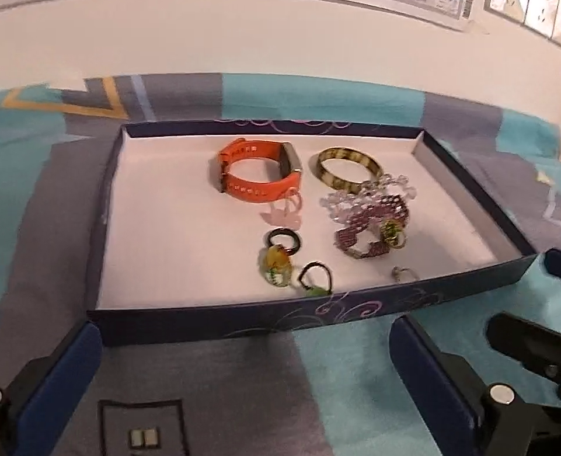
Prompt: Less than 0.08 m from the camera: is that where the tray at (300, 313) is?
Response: no

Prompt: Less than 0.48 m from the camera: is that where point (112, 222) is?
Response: yes

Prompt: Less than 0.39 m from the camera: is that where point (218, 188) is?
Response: yes

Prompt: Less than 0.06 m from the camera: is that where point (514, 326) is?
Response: no

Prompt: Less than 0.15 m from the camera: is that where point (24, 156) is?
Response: no

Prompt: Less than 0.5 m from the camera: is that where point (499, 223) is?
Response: yes

